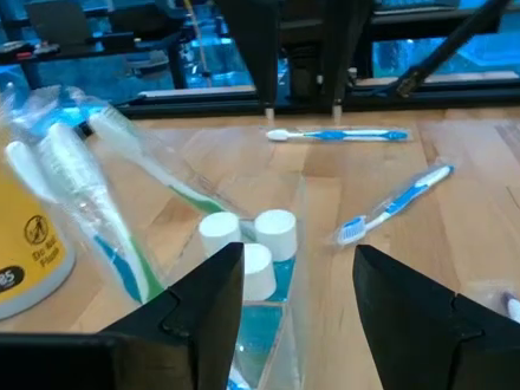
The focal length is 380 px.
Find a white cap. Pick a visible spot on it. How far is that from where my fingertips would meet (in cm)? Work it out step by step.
Where the fingertips would meet: at (297, 260), depth ~ 11.0 cm
White cap: at (273, 223), depth ~ 20.7 cm
Ahead = object depth - fingertip depth = 20.7 - 11.0 = 9.7 cm
Right of the fingertips ~ -0.4 cm
Down from the fingertips ~ -0.2 cm
Total distance = sqrt(ahead**2 + right**2 + down**2) = sqrt(9.7**2 + (-0.4)**2 + (-0.2)**2) = 9.7 cm
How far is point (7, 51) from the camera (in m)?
2.088
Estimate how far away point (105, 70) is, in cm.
304.0
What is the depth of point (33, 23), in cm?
208.1
